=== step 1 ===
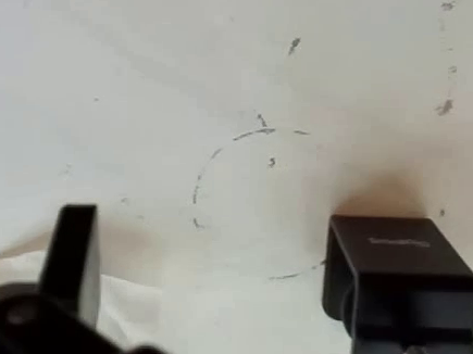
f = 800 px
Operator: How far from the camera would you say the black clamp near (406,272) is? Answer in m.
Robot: ~0.317 m.
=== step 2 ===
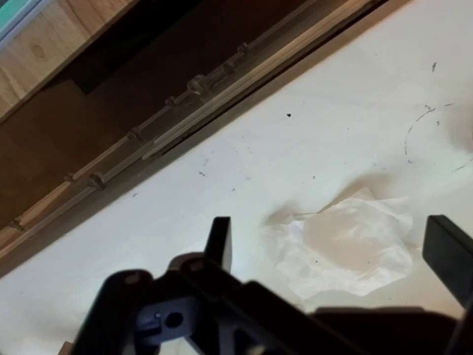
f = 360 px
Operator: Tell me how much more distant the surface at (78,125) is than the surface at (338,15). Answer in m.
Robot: ~1.010 m.
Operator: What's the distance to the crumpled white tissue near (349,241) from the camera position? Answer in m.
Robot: ~0.378 m.
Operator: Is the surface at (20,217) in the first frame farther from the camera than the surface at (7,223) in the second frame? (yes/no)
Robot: No.
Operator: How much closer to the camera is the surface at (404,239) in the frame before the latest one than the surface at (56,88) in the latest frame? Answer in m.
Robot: 0.958 m.
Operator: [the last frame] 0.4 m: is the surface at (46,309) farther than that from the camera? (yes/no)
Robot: Yes.
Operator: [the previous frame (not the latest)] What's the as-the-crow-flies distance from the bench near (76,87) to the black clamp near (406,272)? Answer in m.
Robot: ~0.159 m.
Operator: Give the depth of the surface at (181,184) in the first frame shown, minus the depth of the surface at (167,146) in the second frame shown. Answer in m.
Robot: -0.082 m.
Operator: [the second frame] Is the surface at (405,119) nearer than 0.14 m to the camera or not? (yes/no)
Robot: No.
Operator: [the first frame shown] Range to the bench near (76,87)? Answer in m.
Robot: ~0.349 m.
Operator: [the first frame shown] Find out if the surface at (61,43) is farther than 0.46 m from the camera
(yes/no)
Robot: No.
